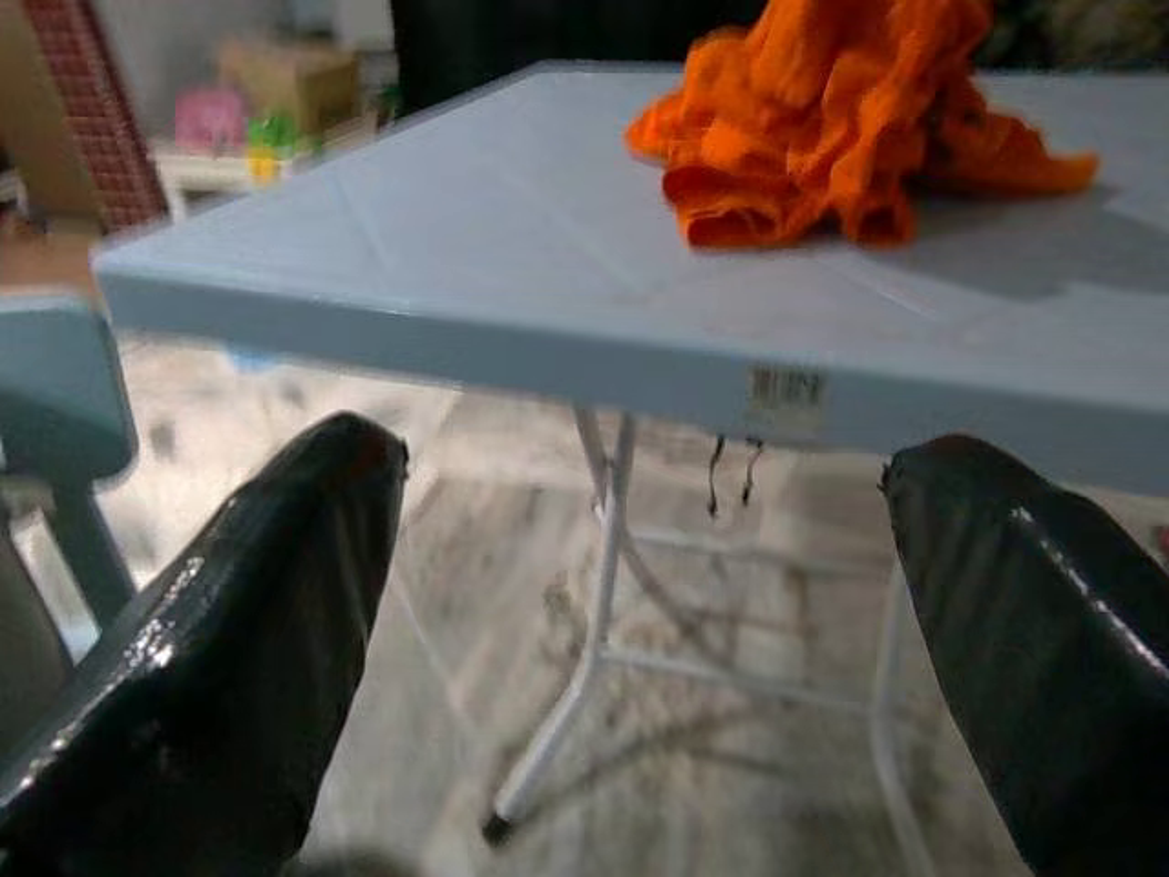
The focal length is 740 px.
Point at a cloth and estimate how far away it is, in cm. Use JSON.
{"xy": [800, 123], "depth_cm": 40.8}
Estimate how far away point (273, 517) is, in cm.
6.9
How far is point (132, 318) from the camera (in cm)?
40.7
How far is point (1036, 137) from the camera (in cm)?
45.5
